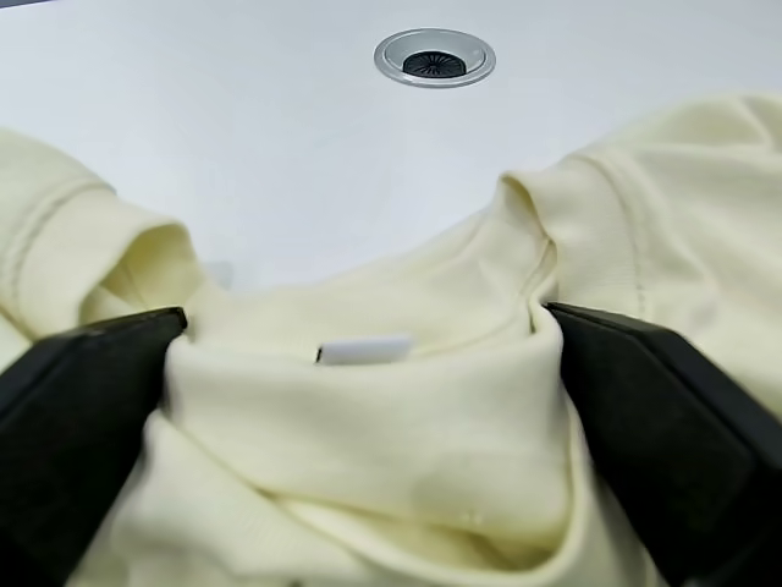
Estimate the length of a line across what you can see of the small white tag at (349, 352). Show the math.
Real size ~ 2.2 cm
Edge pixels: (316, 355), (410, 348)
Size in pixels = sqrt((410 - 316)**2 + (355 - 348)**2) = 94 px
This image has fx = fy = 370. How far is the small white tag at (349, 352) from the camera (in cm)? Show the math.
Depth = focal length * real size / size in pixels = 370 * 2.2 / 94 = 8.7 cm
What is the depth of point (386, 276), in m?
0.107
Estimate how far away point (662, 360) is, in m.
0.057
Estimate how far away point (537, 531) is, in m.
0.063
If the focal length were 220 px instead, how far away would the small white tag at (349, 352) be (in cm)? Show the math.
Depth = focal length * real size / size in pixels = 220 * 2.2 / 94 = 5.1 cm
